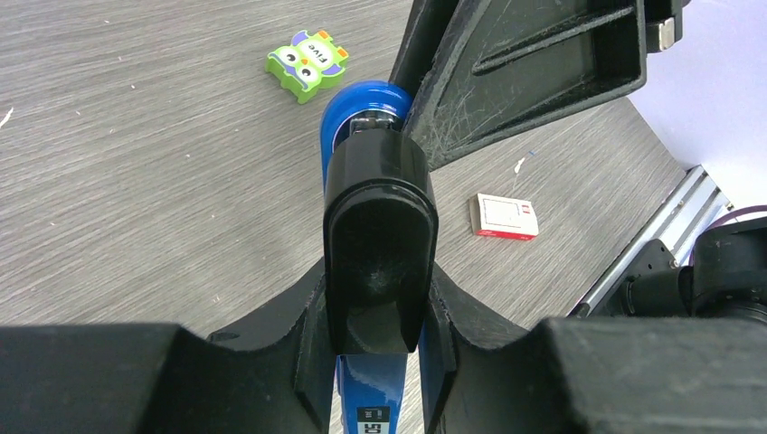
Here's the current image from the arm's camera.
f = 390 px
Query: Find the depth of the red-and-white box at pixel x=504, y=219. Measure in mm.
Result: I'd estimate 379 mm.
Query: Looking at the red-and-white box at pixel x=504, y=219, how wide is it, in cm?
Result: About 4.0 cm.
